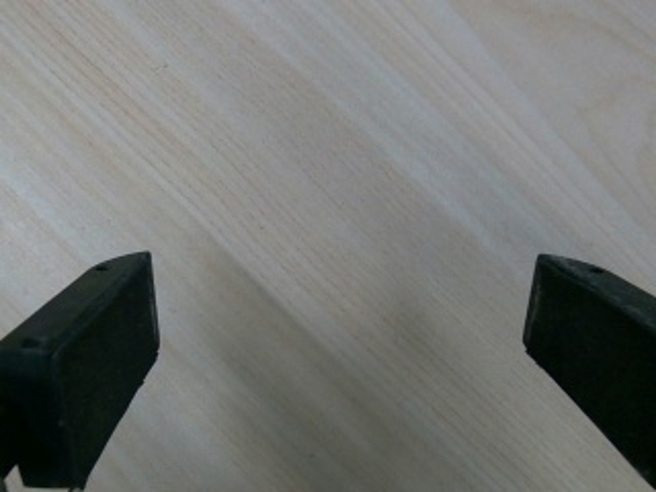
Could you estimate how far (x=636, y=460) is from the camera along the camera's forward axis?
71 millimetres

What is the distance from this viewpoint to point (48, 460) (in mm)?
60

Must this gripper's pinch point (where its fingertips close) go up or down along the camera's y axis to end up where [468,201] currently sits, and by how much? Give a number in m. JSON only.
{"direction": "up", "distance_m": 0.019}

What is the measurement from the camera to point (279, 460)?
0.401 feet

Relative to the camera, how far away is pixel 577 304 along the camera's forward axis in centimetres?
8.2

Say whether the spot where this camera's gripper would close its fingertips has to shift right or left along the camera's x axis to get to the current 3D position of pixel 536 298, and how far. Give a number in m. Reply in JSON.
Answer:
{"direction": "right", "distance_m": 0.040}

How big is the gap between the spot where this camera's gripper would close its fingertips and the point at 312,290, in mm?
16

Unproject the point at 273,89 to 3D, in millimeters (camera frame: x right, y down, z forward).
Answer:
(-16, -45, 128)

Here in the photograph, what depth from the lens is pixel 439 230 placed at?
13.1 cm

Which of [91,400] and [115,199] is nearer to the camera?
[91,400]

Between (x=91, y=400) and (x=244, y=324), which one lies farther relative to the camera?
(x=244, y=324)

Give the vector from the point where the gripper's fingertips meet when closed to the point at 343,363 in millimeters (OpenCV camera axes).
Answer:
(2, 27, 13)

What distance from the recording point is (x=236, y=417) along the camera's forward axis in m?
0.122

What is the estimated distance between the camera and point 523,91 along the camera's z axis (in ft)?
0.447

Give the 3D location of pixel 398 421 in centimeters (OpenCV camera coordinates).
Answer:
(2.0, 4.9, 12.6)

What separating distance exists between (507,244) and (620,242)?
3.5 centimetres

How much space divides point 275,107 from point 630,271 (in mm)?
115

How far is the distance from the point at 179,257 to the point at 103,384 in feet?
0.188

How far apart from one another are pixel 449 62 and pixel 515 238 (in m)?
0.056

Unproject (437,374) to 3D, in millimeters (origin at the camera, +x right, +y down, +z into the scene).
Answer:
(31, 36, 128)

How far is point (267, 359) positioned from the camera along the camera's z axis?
0.405 ft

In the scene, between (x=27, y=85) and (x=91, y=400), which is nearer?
(x=91, y=400)

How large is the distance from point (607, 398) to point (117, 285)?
3.33 inches

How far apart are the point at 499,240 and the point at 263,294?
0.070m

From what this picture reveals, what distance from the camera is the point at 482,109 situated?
0.134 metres
